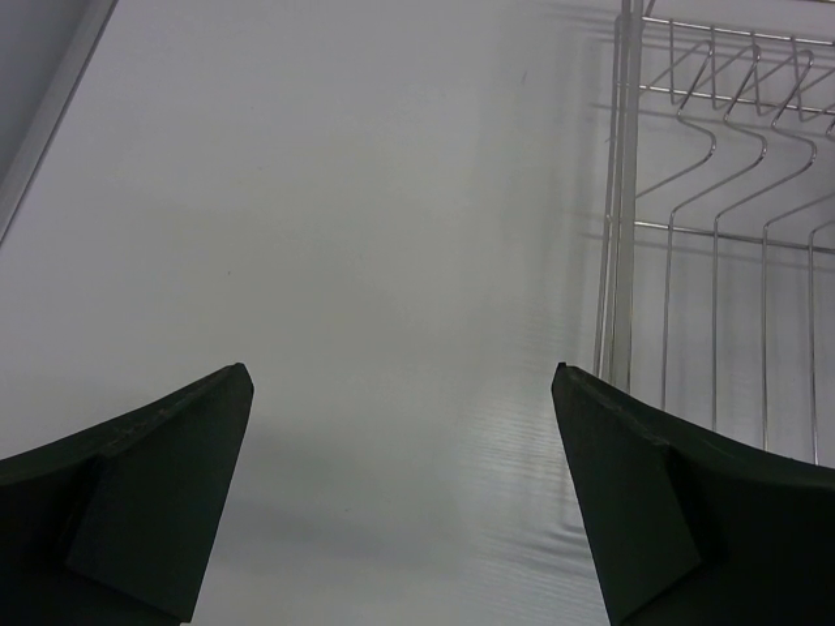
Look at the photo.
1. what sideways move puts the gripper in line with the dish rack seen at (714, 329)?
20.0 centimeters to the right
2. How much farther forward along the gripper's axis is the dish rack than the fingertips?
12.4 centimeters
